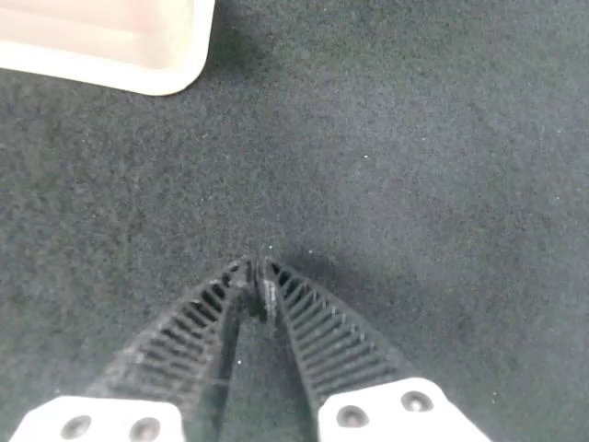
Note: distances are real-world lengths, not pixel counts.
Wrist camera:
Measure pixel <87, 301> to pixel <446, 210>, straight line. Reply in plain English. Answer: Between pixel <87, 301> and pixel <446, 210>, the distance is 136 mm.
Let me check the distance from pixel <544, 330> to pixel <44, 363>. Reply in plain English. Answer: Pixel <544, 330> and pixel <44, 363> sit about 183 mm from each other.
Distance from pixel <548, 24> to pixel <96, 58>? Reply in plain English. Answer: The 3D distance between pixel <96, 58> and pixel <548, 24> comes to 190 mm.
